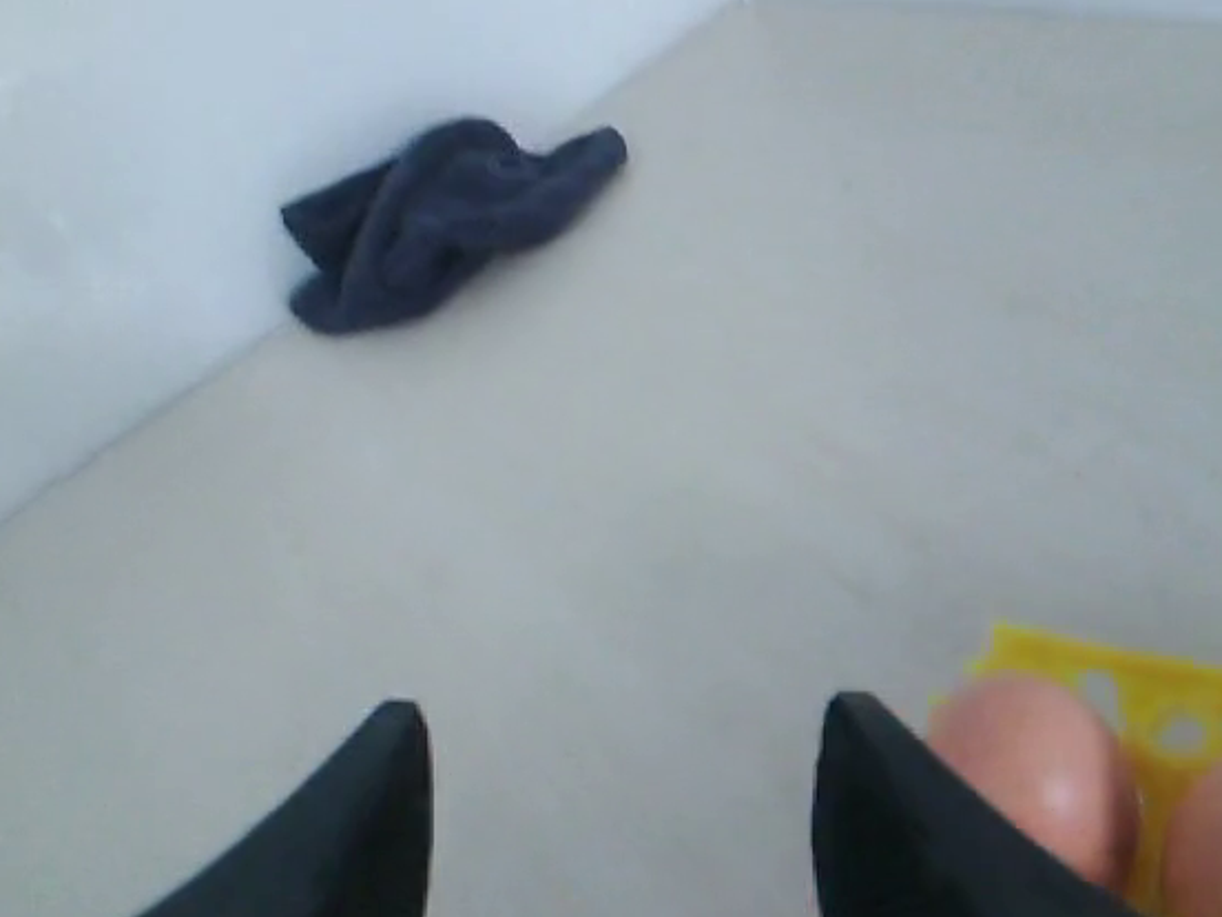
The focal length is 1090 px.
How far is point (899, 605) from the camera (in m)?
0.34
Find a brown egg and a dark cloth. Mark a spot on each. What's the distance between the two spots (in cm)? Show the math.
Brown egg: at (1017, 736), depth ~ 21.4 cm
Dark cloth: at (397, 233), depth ~ 58.8 cm
Offset in the image plane ~ 27.0 cm
Depth offset = 58.8 - 21.4 = 37.4 cm
Straight-line distance = sqrt(offset in the image plane**2 + depth offset**2) = sqrt(27.0**2 + 37.4**2) = 46.1 cm
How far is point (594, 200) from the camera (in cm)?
62.6
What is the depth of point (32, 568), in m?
0.56
